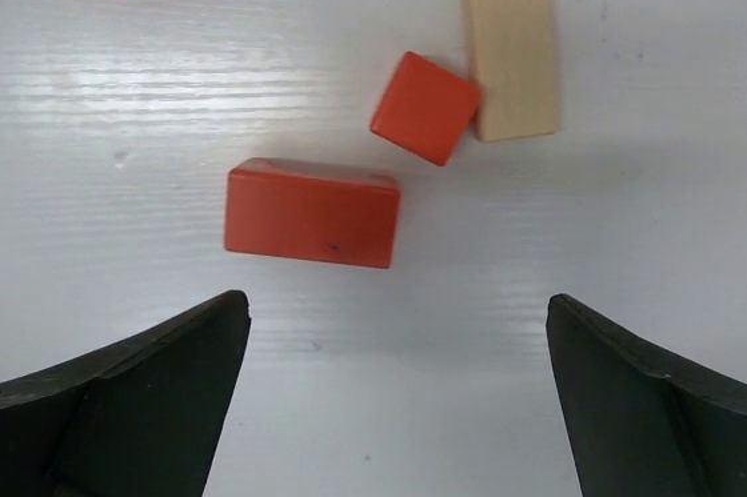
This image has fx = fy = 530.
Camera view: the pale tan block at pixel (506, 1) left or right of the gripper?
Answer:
right
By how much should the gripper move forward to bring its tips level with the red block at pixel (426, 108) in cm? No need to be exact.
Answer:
approx. 7 centimeters
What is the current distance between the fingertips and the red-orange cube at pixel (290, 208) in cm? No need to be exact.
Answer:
approx. 6 centimeters
